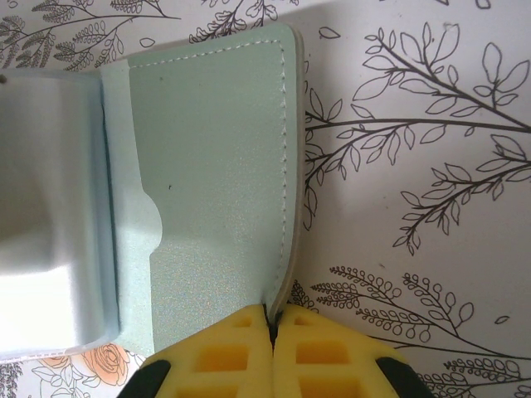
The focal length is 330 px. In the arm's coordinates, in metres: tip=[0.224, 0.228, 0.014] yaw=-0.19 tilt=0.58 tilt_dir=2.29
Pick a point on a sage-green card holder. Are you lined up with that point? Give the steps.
Sage-green card holder: at (203, 116)
Going straight down, the gripper lands at: (277, 317)
Error right in the image ~ -0.019 m
Error up in the image ~ 0.060 m
Image right, in the arm's axes = (cos(yaw), sin(yaw)) = (cos(-0.19), sin(-0.19)) = (0.982, -0.189)
Image up, in the arm's axes = (-sin(yaw), cos(yaw)) = (0.189, 0.982)
Move = error right * image right + error up * image up = -0.019 * (0.982, -0.189) + 0.060 * (0.189, 0.982) = (-0.007, 0.063) m
Goal = tip + move = (0.224, 0.228) + (-0.007, 0.063) = (0.217, 0.291) m
Distance to move = sqrt((-0.007)**2 + 0.063**2) = 0.063 m
Lined up (within 0.02 m)? 0.063 >= 0.02, so no
